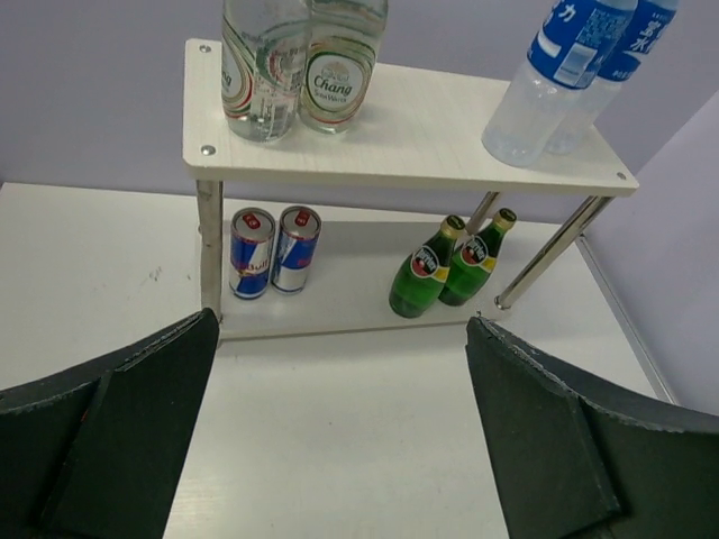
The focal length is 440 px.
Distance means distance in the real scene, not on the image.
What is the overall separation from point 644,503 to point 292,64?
1.137 ft

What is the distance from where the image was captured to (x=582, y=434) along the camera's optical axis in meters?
0.073

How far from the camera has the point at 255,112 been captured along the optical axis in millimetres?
359

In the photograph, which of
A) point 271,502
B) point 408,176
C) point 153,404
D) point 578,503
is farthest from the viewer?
point 271,502

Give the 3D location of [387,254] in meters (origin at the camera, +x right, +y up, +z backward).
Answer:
(0.048, 0.030, -0.731)

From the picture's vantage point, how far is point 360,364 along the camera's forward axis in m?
0.671

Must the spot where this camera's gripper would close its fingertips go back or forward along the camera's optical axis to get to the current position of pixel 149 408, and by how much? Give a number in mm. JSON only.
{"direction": "back", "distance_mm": 45}

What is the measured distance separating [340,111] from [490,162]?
0.559 ft

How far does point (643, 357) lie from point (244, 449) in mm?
745

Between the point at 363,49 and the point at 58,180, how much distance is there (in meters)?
0.616

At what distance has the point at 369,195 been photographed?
2.791ft

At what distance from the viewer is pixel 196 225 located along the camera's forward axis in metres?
0.747

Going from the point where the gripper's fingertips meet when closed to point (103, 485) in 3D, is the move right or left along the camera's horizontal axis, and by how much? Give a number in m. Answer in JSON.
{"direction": "left", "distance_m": 0.044}

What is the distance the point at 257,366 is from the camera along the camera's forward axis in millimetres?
629

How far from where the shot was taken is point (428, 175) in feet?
1.383

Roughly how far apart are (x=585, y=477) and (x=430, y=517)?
57.4cm

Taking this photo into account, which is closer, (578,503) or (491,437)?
(578,503)

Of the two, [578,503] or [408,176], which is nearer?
[578,503]

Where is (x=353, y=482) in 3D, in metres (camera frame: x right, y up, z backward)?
(-0.006, -0.274, -0.570)

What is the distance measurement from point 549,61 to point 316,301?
1.358ft

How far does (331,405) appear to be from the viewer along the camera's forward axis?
623 millimetres

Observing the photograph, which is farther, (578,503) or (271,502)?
(271,502)

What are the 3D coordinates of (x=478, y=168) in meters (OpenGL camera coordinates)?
(0.123, 0.106, -0.449)

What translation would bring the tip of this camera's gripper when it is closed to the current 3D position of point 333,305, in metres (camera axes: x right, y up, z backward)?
(-0.030, -0.032, -0.496)

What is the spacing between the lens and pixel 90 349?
0.583 m

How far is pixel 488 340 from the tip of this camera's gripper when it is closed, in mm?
49

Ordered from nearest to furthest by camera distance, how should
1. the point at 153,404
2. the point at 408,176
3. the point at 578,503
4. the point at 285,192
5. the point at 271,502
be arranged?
the point at 578,503 → the point at 153,404 → the point at 408,176 → the point at 271,502 → the point at 285,192
